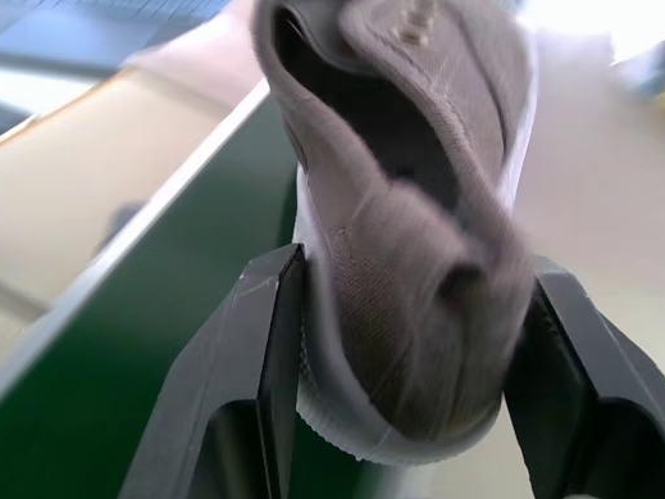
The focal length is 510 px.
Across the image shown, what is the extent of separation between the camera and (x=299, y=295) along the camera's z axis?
0.087 m

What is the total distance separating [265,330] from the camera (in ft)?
0.227

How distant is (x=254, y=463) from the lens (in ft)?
0.216

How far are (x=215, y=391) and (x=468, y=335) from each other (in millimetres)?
35

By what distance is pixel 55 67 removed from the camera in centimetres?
45.3

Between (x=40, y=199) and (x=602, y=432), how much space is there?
259 mm

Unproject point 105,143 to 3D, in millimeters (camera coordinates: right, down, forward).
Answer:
(-125, -59, 281)

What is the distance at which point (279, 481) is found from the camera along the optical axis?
0.068 m

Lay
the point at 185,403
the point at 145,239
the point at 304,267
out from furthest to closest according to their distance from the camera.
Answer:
the point at 145,239 > the point at 304,267 > the point at 185,403

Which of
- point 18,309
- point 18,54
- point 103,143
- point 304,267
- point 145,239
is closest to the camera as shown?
point 304,267

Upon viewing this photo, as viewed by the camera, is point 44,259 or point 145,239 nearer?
point 145,239

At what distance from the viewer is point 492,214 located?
2.86 inches

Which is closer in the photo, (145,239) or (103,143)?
(145,239)

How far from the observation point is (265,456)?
0.066 meters

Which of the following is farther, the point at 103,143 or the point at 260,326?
the point at 103,143

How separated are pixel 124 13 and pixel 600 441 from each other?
0.592 metres

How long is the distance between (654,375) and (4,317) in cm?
22.0

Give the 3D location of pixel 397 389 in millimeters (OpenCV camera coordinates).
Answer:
(10, 20, 74)

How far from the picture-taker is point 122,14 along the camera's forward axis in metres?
0.526

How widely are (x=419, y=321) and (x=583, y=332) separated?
0.074ft

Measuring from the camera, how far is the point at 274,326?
7.0 centimetres

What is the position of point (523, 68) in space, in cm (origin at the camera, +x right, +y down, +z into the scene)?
(4.1, -3.9, 10.6)
